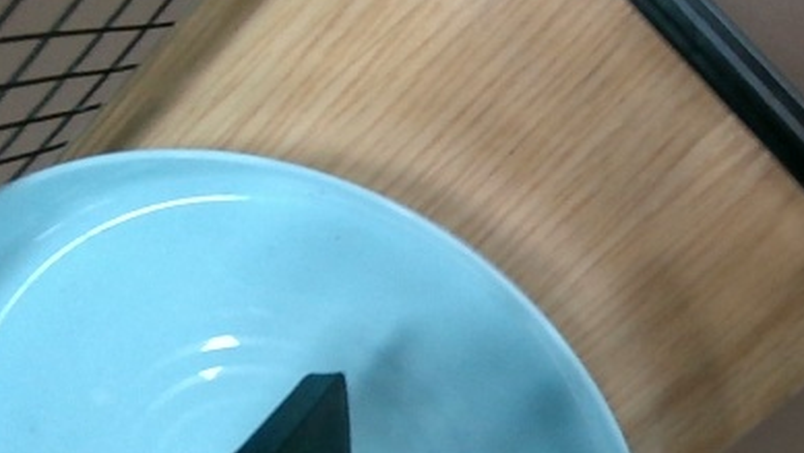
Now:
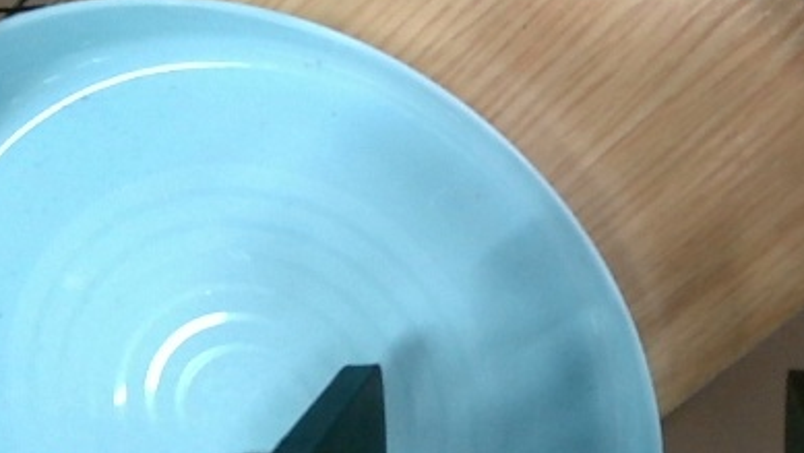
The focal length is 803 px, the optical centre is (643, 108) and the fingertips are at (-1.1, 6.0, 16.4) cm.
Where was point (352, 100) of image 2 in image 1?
[346, 224]
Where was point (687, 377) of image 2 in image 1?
out of view
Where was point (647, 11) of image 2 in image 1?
[627, 134]
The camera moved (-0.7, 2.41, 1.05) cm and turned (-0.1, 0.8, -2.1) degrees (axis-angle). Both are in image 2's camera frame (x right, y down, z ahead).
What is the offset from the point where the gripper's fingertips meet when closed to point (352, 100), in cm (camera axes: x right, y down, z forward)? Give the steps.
In image 1: (346, 224)
Lens distortion: small
With the camera's turn undone = (346, 224) rotated by (0.1, -0.8, 2.1) degrees = (329, 212)
Parallax in y = 212 - 100 = 112 px
Pixels from centre = 212 - 108 = 104 px
Depth = (focal length · move down - pixels from centre · move ahead) / parallax = (803 · 2.41 - 104 · 1.05) / 112 = (1935.23 - 109.2) / 112 = 1826.03 / 112 = 16.3 cm
Right of the camera = (x - centre x) · depth / focal length = (352 - 643) · 16.3 / 803 = -5.9 cm
Down from the camera = (y - centre y) · depth / focal length = (100 - 108) · 16.3 / 803 = -0.2 cm
From the fingertips = (right, down, depth) - fingertips = (-5.9, -0.2, 16.3) - (-1.1, 6.0, 16.4) = (-4.8, -6.2, -0.1) cm
Between the fingers? no
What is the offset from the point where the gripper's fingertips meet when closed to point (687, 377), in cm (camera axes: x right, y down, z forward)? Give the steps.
In image 1: out of view, so can't triangulate
Depth by eye ≈ 17.0 cm
Right of the camera = (x - centre x) · depth / focal length = (687 - 643) · 17.0 / 803 = 0.9 cm
Down from the camera = (y - centre y) · depth / focal length = (377 - 108) · 17.0 / 803 = 5.7 cm
From the fingertips = (right, down, depth) - fingertips = (0.9, 5.7, 17.0) - (-1.1, 6.0, 16.4) = (2.0, -0.3, 0.6) cm
Between the fingers? maybe
